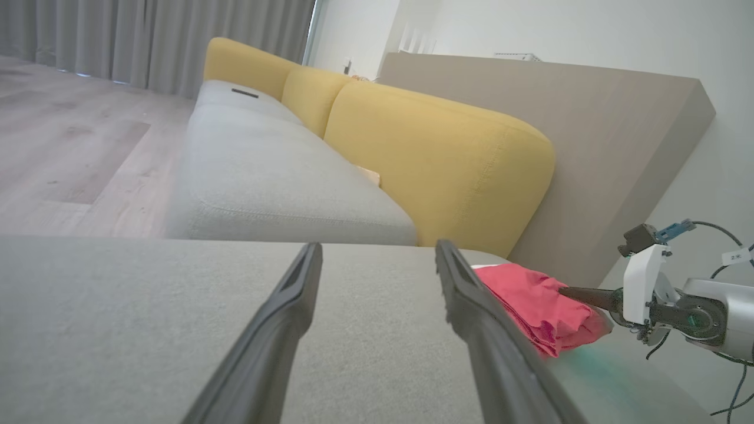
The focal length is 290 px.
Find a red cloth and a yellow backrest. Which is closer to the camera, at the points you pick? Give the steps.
Red cloth: pixel (561, 324), depth ~ 35.4 cm
Yellow backrest: pixel (462, 159), depth ~ 75.1 cm
Compare the depths: 35.4 < 75.1
Answer: red cloth
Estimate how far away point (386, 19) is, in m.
1.764
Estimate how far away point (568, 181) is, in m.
0.819
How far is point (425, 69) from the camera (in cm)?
142.6
